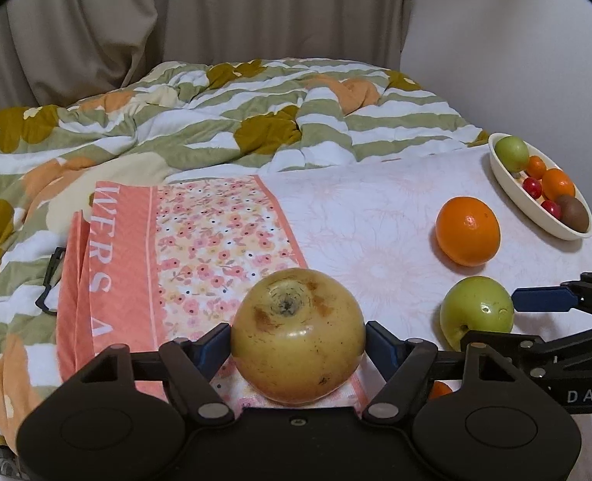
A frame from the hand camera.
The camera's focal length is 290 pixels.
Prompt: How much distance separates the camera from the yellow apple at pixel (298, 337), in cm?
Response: About 11.3 cm.

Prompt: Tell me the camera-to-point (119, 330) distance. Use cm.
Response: About 16.5 cm.

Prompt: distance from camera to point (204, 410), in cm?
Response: About 5.9 cm.

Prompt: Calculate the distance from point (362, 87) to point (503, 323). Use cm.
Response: About 86.2 cm.

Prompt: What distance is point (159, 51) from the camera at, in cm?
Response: About 89.9 cm.

